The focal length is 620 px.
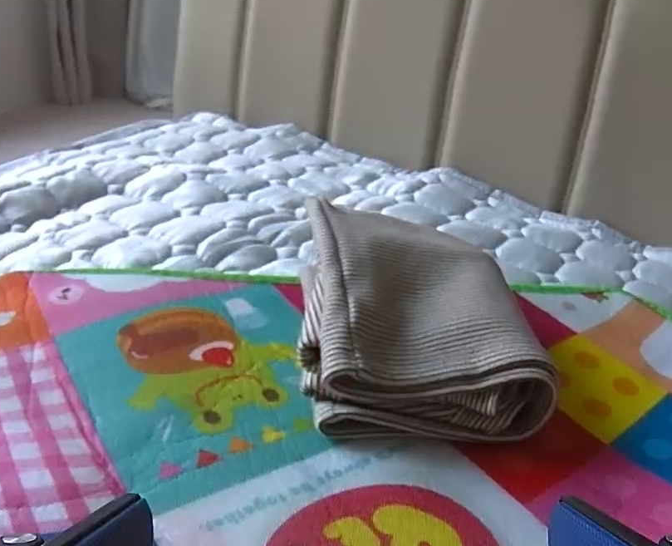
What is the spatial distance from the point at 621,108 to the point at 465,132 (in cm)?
21.4

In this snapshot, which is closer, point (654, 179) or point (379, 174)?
point (654, 179)

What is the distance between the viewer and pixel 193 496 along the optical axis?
0.313m

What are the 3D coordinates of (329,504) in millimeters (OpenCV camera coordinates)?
(-4, 124, 318)

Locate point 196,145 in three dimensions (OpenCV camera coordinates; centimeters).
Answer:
(-20.3, -19.0, 88.4)

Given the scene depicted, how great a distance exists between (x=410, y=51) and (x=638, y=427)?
0.604 m

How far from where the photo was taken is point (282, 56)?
93.7cm

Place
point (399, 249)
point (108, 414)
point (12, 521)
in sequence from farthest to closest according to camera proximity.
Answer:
point (399, 249), point (108, 414), point (12, 521)

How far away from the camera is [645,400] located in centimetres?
42.0

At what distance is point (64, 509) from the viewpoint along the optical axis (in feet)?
0.911

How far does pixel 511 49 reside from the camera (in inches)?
29.22

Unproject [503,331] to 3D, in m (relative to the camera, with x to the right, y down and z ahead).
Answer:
(0.104, 0.035, 0.376)

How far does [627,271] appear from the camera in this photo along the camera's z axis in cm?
63.6

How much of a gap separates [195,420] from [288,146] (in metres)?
0.585

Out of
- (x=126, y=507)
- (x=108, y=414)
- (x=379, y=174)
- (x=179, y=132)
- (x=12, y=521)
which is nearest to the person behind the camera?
(x=126, y=507)

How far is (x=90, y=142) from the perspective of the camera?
0.917m

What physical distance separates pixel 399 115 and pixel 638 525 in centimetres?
66.2

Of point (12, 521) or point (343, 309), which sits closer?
point (12, 521)

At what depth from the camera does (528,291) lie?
554 millimetres

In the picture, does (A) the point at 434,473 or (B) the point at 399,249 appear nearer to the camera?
(A) the point at 434,473

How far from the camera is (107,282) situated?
19.73 inches

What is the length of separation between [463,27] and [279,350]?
1.780 feet

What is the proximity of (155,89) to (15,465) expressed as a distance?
4.807 feet
